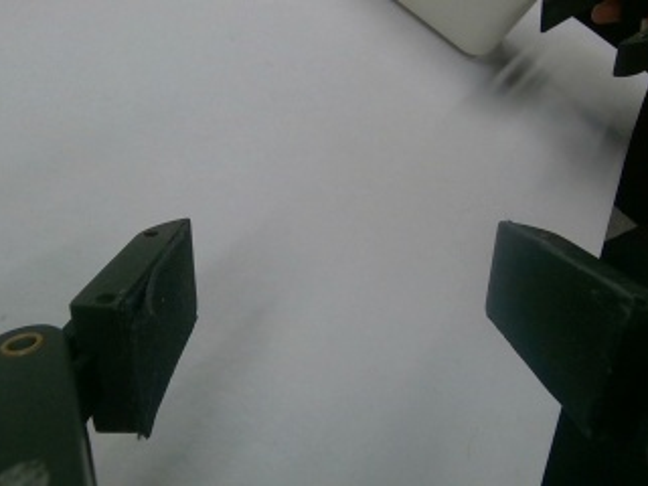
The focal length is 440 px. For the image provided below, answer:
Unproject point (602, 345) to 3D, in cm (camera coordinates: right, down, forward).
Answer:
(4.5, 1.7, 7.4)

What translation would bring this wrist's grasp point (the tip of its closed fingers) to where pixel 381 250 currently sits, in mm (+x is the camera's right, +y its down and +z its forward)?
(24, 1, 100)

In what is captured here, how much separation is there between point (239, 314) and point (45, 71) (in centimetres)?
14.0

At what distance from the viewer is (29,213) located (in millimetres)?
153

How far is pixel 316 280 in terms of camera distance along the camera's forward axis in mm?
189

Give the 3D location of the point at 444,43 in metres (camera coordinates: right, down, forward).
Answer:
(0.093, -0.155, 0.346)

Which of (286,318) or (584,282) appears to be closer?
(584,282)

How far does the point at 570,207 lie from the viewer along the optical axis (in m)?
0.30

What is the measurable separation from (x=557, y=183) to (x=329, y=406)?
0.770ft

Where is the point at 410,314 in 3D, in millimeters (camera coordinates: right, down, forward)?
(38, 32, 199)

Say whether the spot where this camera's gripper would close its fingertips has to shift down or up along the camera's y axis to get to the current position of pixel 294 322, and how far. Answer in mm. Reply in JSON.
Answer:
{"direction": "down", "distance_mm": 30}

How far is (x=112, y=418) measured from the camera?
0.07 meters

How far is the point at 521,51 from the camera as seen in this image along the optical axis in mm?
393

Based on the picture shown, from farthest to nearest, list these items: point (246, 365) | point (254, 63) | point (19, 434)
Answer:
point (254, 63) → point (246, 365) → point (19, 434)

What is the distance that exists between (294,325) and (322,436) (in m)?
0.04

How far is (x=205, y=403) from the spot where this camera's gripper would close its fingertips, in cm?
7.5

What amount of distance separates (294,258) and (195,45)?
135mm

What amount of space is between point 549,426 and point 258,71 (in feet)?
0.75

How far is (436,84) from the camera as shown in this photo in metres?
0.31

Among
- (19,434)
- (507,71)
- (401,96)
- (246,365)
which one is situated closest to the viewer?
(19,434)

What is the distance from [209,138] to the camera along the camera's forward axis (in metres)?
0.20

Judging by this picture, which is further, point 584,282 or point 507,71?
point 507,71

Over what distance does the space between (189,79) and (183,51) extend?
22mm

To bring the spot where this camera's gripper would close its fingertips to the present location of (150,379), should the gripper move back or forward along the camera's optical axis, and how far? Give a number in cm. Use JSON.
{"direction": "back", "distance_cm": 3.8}

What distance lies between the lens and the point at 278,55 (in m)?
0.26

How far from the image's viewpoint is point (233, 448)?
0.14 metres
